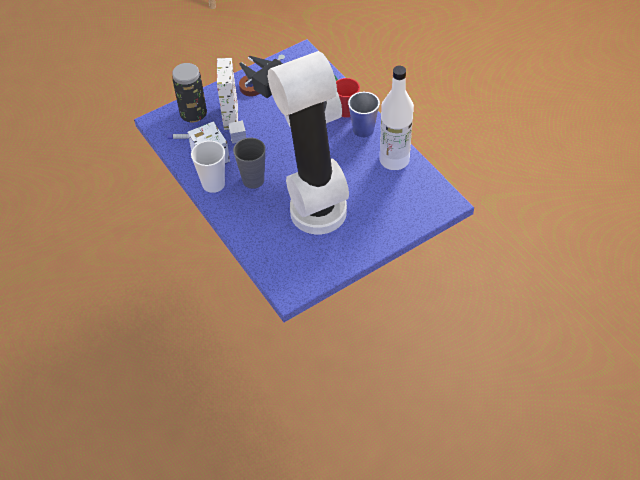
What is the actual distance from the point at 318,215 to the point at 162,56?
1785 millimetres

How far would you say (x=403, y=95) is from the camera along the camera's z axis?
83.73 inches

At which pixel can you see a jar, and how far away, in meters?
(189, 92), 2.324 meters

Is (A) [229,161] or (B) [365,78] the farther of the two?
(B) [365,78]

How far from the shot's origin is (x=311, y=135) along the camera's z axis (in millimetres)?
1994

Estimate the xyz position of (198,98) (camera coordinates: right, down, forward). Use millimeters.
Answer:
(-311, -363, 2354)

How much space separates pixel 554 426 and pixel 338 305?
76.2cm

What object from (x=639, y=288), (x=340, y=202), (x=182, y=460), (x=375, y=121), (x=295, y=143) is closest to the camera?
(x=295, y=143)

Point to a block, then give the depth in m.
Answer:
(237, 131), 2.342 m

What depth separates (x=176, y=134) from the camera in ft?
7.793

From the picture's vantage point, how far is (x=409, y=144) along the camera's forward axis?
7.390 feet

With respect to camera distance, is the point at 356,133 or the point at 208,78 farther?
the point at 208,78

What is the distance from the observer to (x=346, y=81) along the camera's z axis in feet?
7.824

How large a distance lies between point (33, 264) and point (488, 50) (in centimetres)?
192.6

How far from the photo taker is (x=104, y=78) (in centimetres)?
362.6

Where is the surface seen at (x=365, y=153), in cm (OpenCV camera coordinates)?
(11.6, -22.0, 233.6)

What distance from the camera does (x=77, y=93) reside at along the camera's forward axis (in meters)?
3.580

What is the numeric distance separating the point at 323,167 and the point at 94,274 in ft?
4.216

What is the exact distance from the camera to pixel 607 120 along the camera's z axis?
3.419 metres
